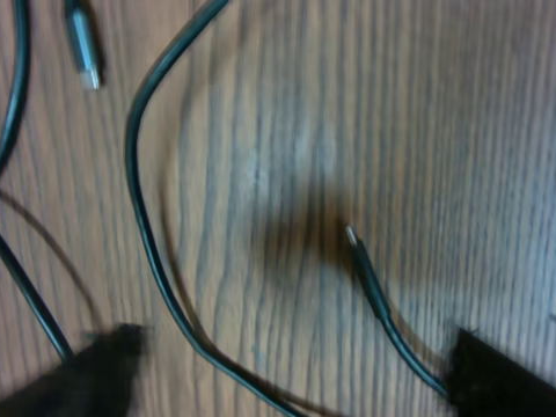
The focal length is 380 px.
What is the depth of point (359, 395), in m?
0.16
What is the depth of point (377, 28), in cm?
13.0
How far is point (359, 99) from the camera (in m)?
0.14
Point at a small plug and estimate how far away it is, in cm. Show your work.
Position in the image: (79, 22)
Endpoints: (69, 46), (97, 41)
Apparent span = sqrt((97 - 69)**2 + (46 - 41)**2) = 28 px
Physical span ~ 1.1 cm
Distance from the camera = focal length * physical span / apparent span = 380 * 1.1 / 28 = 14.9 cm
